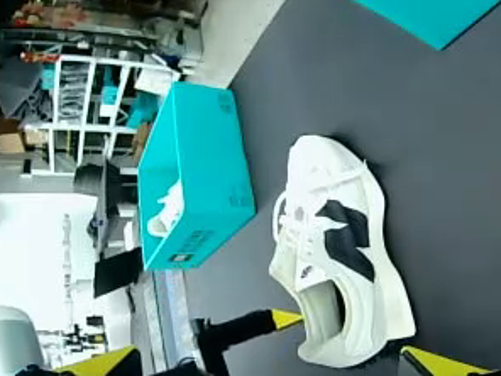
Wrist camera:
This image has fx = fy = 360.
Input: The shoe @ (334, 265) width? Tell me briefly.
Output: Measured across, the shoe @ (334, 265) comes to 130 millimetres.
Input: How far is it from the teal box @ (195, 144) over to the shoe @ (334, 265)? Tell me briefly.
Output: Measured point to point, the teal box @ (195, 144) and the shoe @ (334, 265) are 401 millimetres apart.
